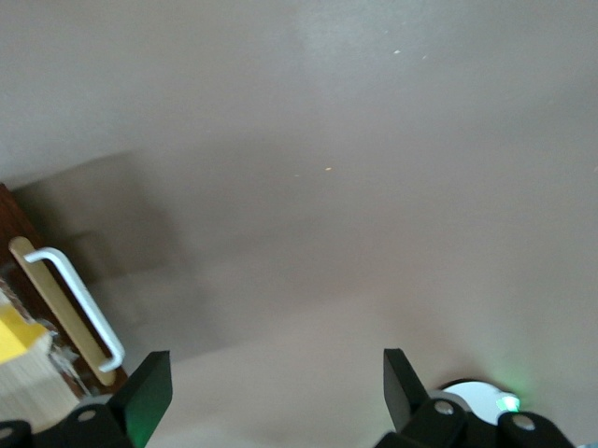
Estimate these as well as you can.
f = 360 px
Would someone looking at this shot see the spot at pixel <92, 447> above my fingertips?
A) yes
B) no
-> B) no
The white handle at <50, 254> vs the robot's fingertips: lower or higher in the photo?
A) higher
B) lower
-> A) higher
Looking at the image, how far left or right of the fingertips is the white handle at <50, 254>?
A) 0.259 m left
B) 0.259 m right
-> A) 0.259 m left
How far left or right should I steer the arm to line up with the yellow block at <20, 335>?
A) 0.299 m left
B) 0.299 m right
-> A) 0.299 m left
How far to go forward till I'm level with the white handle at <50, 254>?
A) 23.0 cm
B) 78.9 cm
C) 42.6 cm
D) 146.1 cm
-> A) 23.0 cm
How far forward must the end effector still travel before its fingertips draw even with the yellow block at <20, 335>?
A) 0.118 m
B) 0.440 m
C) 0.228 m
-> C) 0.228 m
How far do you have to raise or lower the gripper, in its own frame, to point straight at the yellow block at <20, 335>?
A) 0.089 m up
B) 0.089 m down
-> B) 0.089 m down
